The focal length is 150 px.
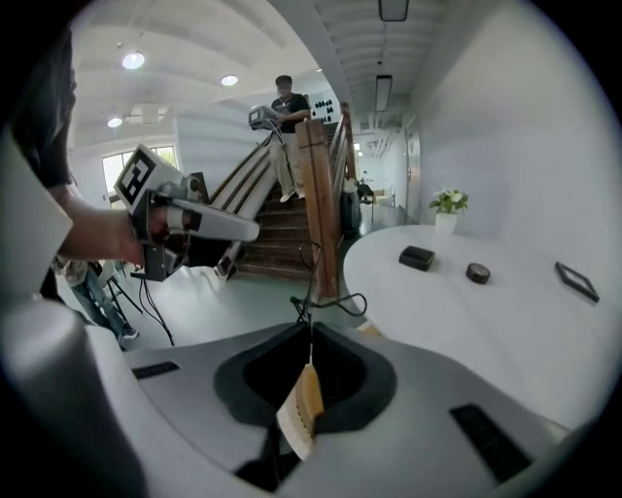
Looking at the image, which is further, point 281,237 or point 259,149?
point 259,149

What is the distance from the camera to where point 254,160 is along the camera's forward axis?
213.1 cm

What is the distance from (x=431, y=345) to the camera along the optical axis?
0.127 meters

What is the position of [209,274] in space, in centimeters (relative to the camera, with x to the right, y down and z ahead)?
(-142.6, 33.9, 175.4)

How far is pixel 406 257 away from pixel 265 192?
257.7cm

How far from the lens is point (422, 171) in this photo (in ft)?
6.741

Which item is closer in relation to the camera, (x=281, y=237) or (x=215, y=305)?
(x=215, y=305)

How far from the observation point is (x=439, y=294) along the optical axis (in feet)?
0.624

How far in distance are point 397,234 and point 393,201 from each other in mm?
4915

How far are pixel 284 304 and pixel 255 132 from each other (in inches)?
109.95

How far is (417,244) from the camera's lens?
0.351 metres

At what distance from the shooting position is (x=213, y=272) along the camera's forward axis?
5.861 feet

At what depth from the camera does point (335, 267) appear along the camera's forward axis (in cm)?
112.6

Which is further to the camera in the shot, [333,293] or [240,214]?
[240,214]

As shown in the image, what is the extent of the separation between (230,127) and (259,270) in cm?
213.3

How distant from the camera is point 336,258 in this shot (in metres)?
1.146

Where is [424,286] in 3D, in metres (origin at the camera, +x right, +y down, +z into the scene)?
(0.192, 0.063, 0.215)
